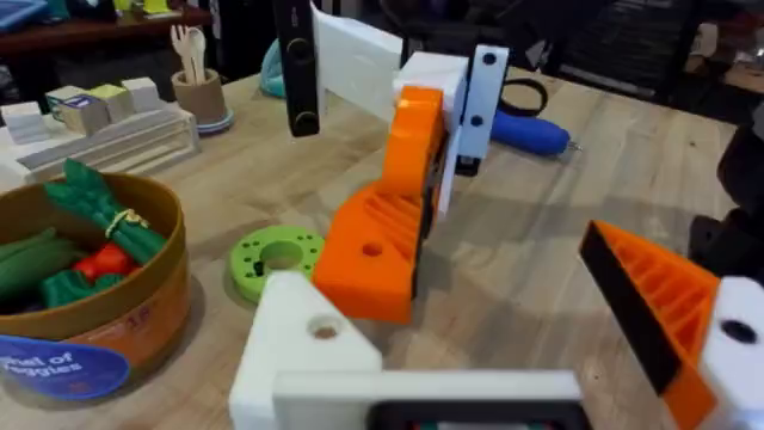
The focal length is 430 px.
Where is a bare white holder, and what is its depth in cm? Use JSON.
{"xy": [300, 348], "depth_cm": 10.3}
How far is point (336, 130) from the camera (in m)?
0.62
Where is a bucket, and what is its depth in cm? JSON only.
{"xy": [84, 281], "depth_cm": 28.1}
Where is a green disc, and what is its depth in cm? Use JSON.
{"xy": [277, 256], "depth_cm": 39.9}
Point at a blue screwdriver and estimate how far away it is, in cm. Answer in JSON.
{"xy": [531, 133], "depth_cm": 59.8}
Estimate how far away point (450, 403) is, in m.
0.08
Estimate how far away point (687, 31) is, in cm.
134.2
